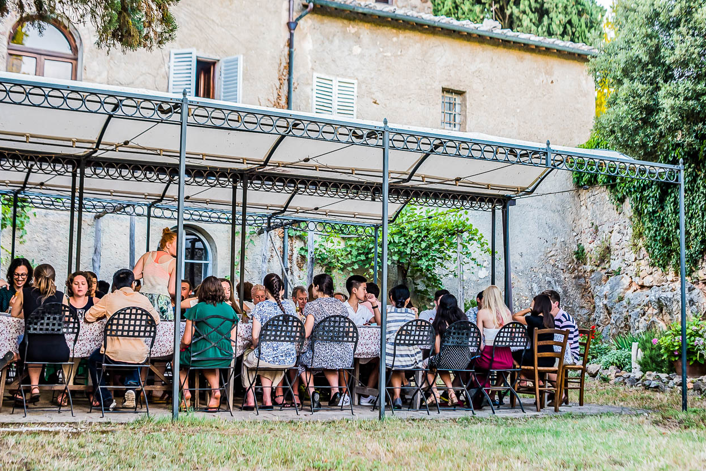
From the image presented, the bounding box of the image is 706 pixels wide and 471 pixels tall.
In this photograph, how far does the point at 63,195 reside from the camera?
12.4m

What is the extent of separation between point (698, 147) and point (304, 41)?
8759mm

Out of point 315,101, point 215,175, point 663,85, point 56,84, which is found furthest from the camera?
point 315,101

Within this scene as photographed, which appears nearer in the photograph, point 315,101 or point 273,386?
point 273,386

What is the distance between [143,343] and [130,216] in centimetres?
812

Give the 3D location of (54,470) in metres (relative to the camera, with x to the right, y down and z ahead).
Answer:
(-1.85, 1.46, 4.53)

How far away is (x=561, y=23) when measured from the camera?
22055 mm

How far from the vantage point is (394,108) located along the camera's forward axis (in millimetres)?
17418

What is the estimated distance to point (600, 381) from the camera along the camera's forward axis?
12.2m

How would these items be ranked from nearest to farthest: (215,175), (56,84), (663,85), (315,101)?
1. (56,84)
2. (215,175)
3. (663,85)
4. (315,101)

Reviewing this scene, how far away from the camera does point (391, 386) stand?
311 inches

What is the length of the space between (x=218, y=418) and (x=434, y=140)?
3798 millimetres

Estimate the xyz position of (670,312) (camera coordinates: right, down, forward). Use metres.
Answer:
(5.69, 1.37, 13.12)

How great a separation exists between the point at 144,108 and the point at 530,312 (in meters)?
5.11

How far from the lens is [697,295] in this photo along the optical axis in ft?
40.5

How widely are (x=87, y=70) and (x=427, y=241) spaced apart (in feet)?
26.8

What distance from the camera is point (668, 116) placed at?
39.9ft

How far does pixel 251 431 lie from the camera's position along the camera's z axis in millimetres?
6010

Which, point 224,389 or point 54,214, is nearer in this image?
point 224,389

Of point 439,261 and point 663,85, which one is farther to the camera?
point 439,261

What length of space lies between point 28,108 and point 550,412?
6256mm

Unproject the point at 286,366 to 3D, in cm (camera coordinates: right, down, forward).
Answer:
(-65, 128, 713)

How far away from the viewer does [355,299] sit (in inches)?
317
